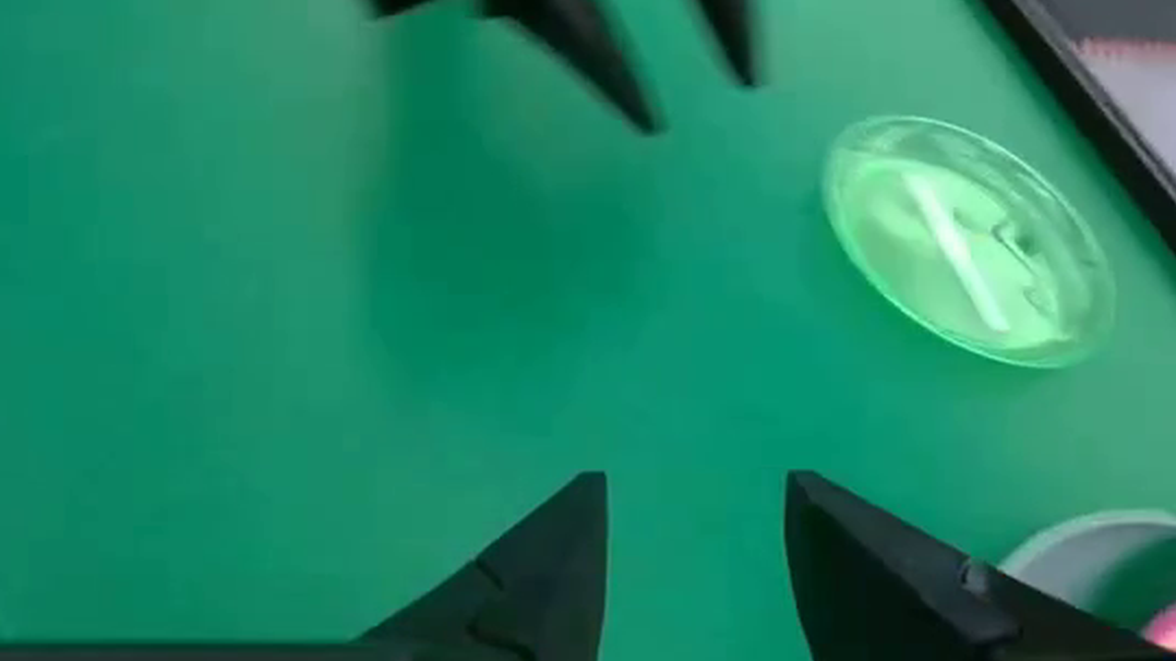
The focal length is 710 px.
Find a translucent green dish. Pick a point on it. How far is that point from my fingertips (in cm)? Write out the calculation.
Where the fingertips would meet: pixel (696, 497), depth ≈ 10.9 cm
Translucent green dish: pixel (963, 234), depth ≈ 36.1 cm
Forward = object depth − fingertip depth = 36.1 − 10.9 = 25.2 cm
Right of the fingertips ≈ 16.1 cm
Down from the fingertips ≈ -9.1 cm
Straight-line distance = √(forward² + right² + down²) = √(25.2² + 16.1² + (-9.1)²) = 31.3 cm
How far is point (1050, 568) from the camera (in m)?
0.256
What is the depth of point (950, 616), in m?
0.063
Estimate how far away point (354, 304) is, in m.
0.256
